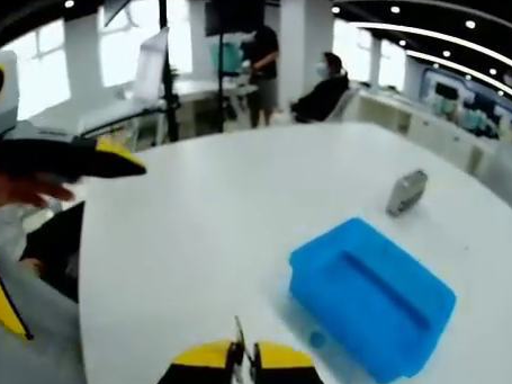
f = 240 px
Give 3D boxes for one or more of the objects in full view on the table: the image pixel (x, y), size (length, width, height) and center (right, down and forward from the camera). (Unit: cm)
- blue plastic tray: [385, 307]; [18.6, 13.2, 4.8]; [13.1, 10.9, 21.3] cm

